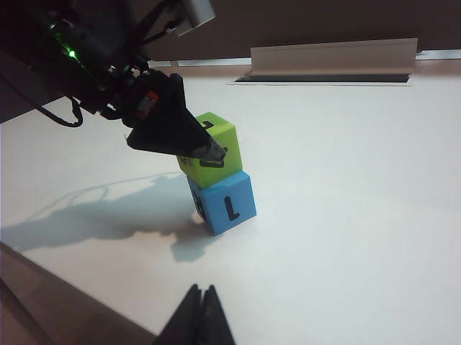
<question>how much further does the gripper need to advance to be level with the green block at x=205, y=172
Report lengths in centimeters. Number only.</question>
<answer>19.2</answer>
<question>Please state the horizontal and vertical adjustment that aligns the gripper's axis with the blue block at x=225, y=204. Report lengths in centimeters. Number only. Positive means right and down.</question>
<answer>[-0.4, 11.2]</answer>
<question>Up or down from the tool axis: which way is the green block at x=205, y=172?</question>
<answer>down</answer>
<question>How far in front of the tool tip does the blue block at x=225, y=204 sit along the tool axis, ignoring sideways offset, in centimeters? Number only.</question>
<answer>19.2</answer>
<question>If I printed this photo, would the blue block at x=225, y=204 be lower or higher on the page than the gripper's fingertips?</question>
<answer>higher</answer>
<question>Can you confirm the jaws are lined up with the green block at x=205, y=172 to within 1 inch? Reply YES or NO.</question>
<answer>NO</answer>
